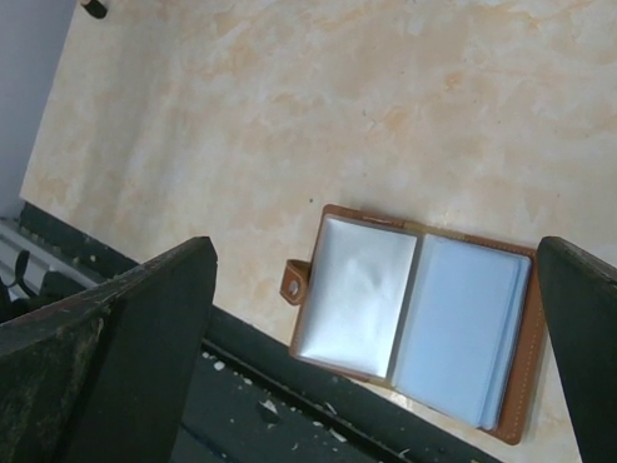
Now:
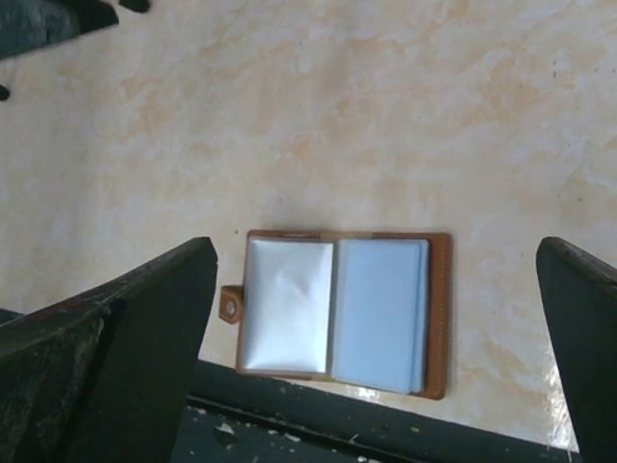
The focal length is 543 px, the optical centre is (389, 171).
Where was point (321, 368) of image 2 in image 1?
[381, 373]
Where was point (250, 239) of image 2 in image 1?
[326, 216]
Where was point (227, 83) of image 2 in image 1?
[325, 34]
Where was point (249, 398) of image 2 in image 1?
[298, 379]
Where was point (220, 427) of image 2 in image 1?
[264, 403]
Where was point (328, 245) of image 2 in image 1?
[411, 239]
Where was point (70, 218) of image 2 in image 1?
[147, 150]
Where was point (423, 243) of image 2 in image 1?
[524, 260]
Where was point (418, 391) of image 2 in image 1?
[490, 428]
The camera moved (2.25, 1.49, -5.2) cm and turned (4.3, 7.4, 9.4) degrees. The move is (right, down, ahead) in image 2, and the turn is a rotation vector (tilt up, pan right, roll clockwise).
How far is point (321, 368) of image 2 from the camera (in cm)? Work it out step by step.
Same point in image 1: (381, 373)
Lens distortion: small
With the camera's turn undone = (381, 373) rotated by (-4.3, -7.4, -9.4) degrees = (347, 427)
Shift in y = 427 - 368 = 59 px
Pixels from centre = 427 - 171 = 256 px
Depth = (focal length * move down - pixels from centre * move ahead) / shift = (543 * 1.49 - 256 * (-5.2)) / 59 = (809.07 - (-1331.2)) / 59 = 2140.27 / 59 = 36.3 cm
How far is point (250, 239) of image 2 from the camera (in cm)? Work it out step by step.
Same point in image 1: (326, 216)
Lens distortion: small
With the camera's turn undone = (326, 216) rotated by (-4.3, -7.4, -9.4) degrees = (265, 275)
Shift in y = 275 - 239 = 36 px
Pixels from centre = 275 - 171 = 104 px
Depth = (focal length * move down - pixels from centre * move ahead) / shift = (543 * 1.49 - 104 * (-5.2)) / 36 = (809.07 - (-540.8)) / 36 = 1349.87 / 36 = 37.5 cm
